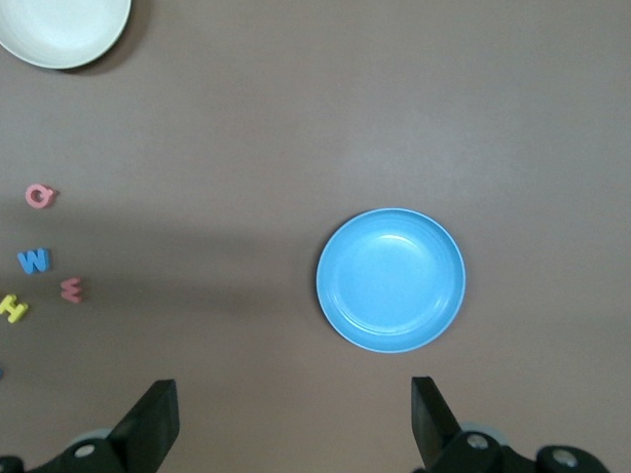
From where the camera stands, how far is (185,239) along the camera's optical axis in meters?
0.556

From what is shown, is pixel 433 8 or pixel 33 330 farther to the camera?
pixel 33 330

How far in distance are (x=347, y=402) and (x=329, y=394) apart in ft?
0.097

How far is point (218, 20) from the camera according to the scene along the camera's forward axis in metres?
0.522

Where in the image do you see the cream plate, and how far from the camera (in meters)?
(58, 28), 0.524 meters

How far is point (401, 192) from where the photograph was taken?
1.767 feet

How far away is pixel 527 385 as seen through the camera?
561 millimetres

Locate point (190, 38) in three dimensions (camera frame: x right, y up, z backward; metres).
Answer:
(-0.165, 0.263, -0.526)

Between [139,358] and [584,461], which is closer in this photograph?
[584,461]

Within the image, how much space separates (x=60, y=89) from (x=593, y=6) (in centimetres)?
71.2

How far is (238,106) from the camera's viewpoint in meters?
0.534

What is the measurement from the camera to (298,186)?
21.36 inches

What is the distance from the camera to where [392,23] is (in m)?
0.516

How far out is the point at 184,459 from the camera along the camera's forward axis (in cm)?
59.3

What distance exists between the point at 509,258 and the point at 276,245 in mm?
321

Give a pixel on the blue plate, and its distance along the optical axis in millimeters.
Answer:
[391,279], 547 millimeters

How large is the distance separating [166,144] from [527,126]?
48.6 centimetres

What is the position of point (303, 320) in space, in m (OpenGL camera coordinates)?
(-0.017, -0.119, -0.562)
